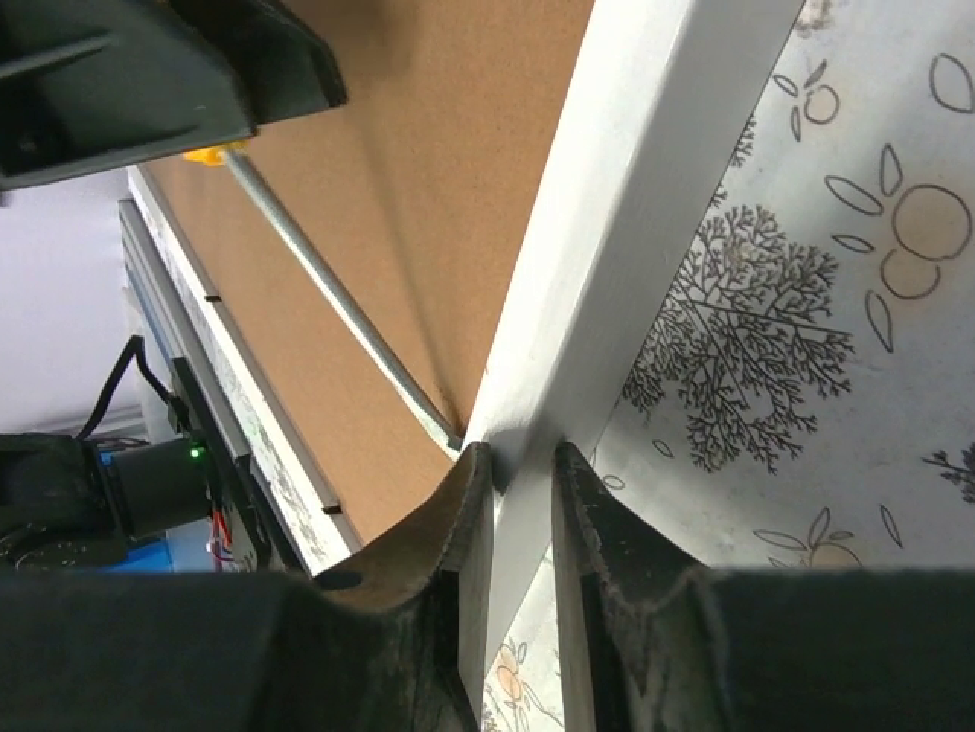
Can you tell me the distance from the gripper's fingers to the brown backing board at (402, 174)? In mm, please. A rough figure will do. Around 79 millimetres.
